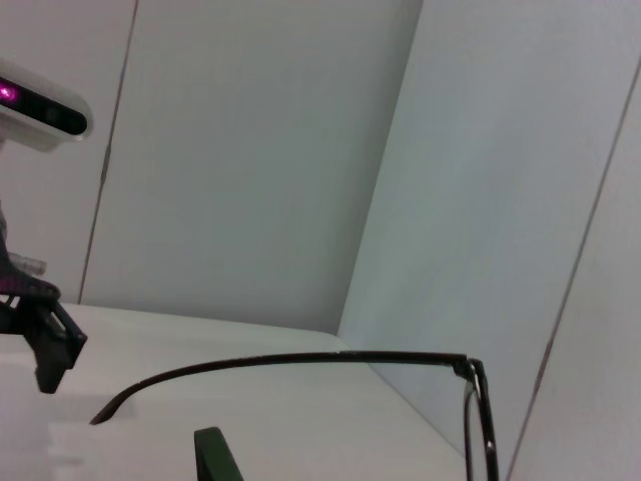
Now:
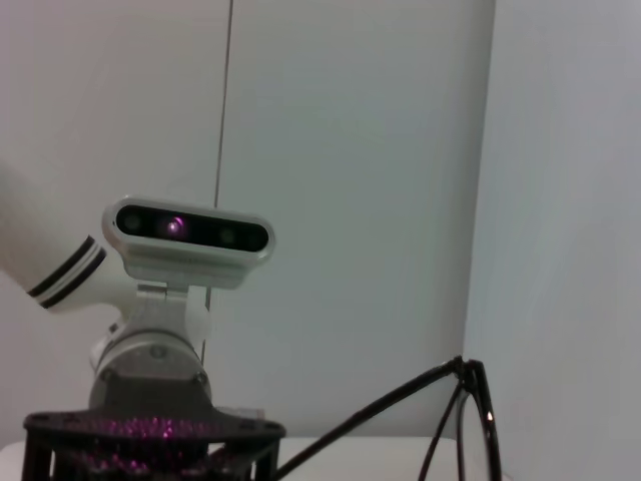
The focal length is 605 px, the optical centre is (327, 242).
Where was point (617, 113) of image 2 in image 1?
[529, 44]
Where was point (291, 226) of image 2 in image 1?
[197, 108]
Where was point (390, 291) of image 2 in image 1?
[289, 190]
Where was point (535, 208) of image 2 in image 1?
[438, 128]
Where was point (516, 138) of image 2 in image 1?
[434, 55]
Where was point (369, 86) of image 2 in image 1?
out of view
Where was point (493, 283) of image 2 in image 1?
[388, 195]
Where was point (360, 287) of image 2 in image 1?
[260, 181]
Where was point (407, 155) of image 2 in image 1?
[326, 54]
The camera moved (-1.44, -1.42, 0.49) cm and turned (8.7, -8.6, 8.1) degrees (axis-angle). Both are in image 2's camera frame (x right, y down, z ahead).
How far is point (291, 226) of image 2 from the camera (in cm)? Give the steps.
Same point in image 1: (197, 108)
Lens distortion: small
Corrected for the turn = (197, 108) rotated by (-8.7, 8.6, -8.1) degrees = (281, 216)
Parallax in x = 281 - 291 = -10 px
Pixels from centre = 281 - 327 = -46 px
Depth = (focal length · move right - pixels from centre · move ahead) / parallax = (605 · (-1.44) - (-46) · 0.49) / (-10) = (-871.2 - (-22.54)) / (-10) = -848.66 / (-10) = 84.9 cm
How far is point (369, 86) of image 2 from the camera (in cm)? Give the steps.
Same point in image 1: out of view, so can't triangulate
Estimated depth ≈ 84.9 cm
